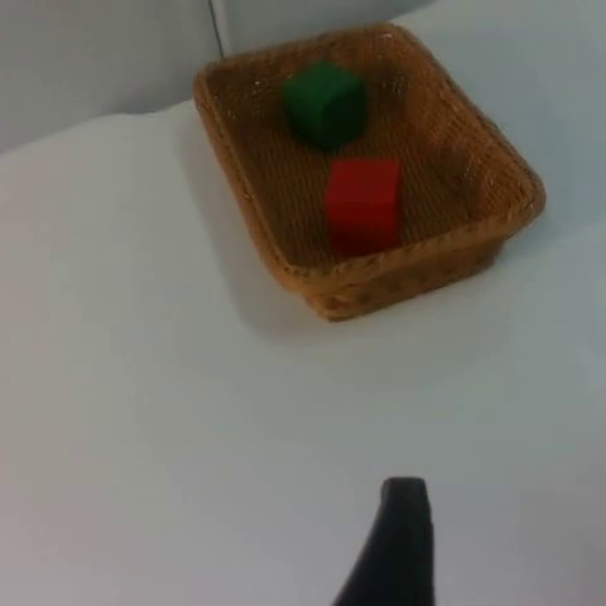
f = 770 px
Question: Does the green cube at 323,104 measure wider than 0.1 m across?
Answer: No

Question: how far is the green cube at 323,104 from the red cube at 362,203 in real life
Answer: 0.132 m

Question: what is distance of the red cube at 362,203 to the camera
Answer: 0.527 m

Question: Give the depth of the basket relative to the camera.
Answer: 0.543 m

